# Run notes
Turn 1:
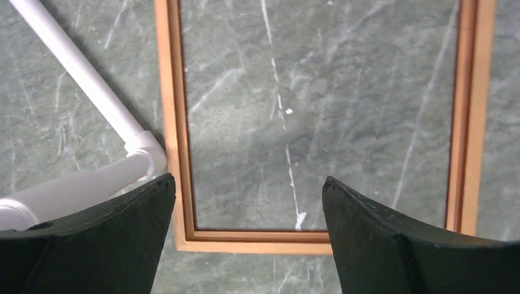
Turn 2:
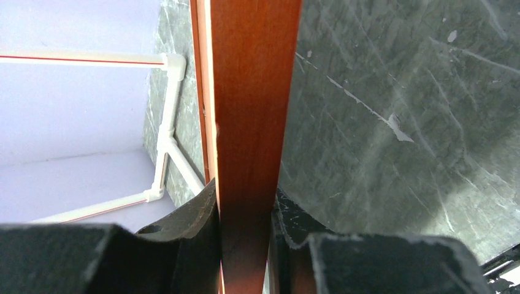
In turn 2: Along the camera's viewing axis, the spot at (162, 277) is 5.3 centimeters out.
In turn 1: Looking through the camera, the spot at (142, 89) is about 31.4 centimeters away.
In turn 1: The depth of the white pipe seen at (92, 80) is 29.7 centimeters.
